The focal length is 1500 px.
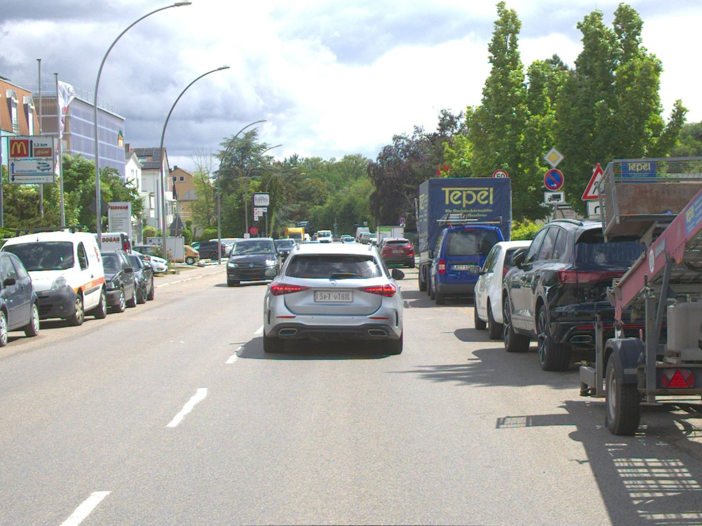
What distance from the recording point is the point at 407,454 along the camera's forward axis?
35.1 feet

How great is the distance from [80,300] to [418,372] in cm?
1205

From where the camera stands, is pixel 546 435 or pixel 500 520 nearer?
pixel 500 520

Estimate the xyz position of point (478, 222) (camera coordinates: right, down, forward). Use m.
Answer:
(2.90, -0.93, 34.26)

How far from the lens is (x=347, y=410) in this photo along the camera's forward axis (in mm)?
13297

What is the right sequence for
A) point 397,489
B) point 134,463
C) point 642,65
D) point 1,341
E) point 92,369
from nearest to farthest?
point 397,489 < point 134,463 < point 92,369 < point 1,341 < point 642,65

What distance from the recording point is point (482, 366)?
59.0ft

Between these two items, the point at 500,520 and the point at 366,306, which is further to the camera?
the point at 366,306

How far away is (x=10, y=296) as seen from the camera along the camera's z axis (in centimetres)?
2256

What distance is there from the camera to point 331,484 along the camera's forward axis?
30.9 ft

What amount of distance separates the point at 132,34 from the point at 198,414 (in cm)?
4238

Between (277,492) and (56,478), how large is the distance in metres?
1.51

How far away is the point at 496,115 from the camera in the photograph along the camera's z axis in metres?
59.8

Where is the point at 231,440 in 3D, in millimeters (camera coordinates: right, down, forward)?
(-895, 1325, 11280)

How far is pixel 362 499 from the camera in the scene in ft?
29.0

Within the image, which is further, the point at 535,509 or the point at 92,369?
the point at 92,369

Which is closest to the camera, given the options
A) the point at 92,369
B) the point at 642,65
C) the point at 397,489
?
the point at 397,489

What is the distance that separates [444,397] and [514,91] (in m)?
45.7

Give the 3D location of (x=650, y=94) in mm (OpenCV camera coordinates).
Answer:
(10313, -5772, 51747)

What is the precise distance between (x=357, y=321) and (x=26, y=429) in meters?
6.70

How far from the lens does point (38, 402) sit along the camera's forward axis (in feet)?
46.3

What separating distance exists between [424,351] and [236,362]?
123 inches

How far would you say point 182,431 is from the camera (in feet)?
38.9
